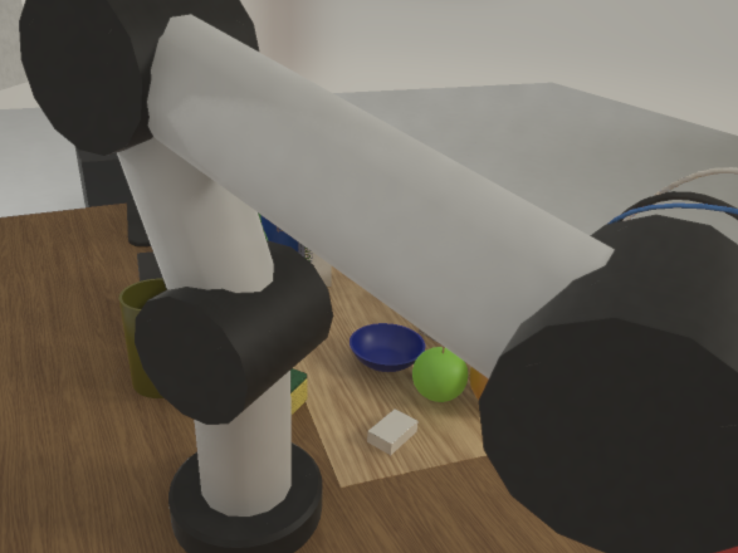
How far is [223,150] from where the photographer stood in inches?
13.58

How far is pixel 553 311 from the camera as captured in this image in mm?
233

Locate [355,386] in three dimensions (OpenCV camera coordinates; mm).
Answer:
(-16, 131, 755)

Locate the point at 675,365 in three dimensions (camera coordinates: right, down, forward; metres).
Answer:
(0.099, 0.029, 0.205)

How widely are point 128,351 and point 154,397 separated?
0.06m

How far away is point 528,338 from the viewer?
22.7cm

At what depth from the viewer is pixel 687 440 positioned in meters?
0.21

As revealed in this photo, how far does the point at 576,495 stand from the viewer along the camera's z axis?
0.24 m

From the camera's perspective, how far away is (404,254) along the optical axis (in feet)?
0.94

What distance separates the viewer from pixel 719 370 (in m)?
0.20

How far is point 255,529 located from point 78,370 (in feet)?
1.18

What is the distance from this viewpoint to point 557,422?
0.768ft

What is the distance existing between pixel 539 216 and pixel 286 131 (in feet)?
0.44

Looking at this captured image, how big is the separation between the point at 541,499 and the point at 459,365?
1.525 feet

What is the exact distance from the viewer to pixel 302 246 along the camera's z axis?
0.97 metres

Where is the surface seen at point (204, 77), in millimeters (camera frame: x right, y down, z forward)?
(-90, -109, 354)
